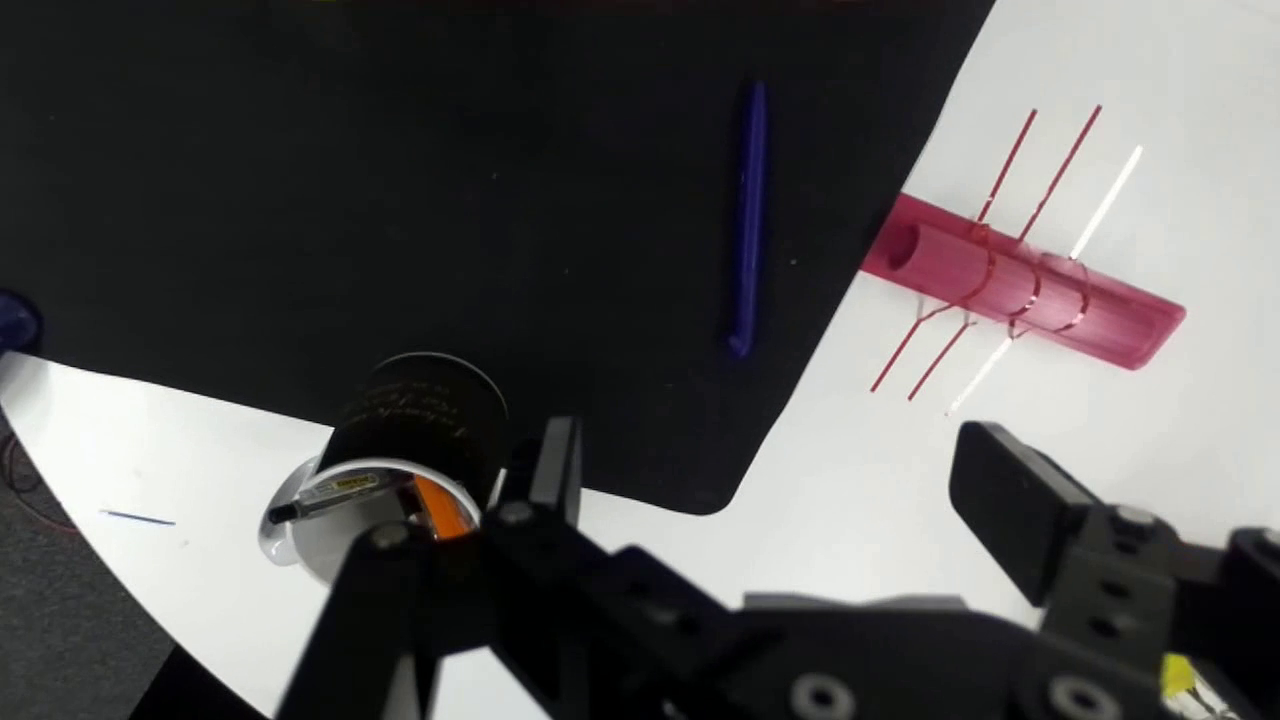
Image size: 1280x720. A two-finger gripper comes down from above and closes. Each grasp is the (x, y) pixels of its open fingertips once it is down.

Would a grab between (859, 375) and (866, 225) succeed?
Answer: No

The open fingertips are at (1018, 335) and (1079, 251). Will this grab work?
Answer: Yes

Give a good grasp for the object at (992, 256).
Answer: [[999, 334], [1066, 240]]

